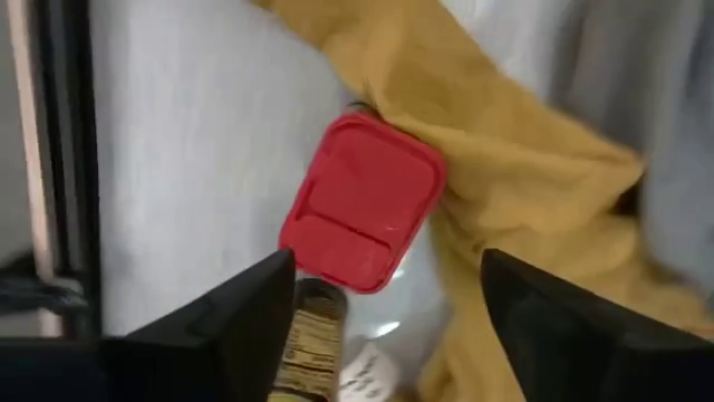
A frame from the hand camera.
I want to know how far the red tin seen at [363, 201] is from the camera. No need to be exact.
It's 13 centimeters away.
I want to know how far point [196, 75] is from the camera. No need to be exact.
It's 19 centimeters away.
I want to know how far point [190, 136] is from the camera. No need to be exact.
It's 21 centimeters away.
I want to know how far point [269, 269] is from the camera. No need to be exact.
It's 9 centimeters away.
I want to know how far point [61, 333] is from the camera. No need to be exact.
It's 23 centimeters away.
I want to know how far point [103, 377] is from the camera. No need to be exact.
It's 3 centimeters away.
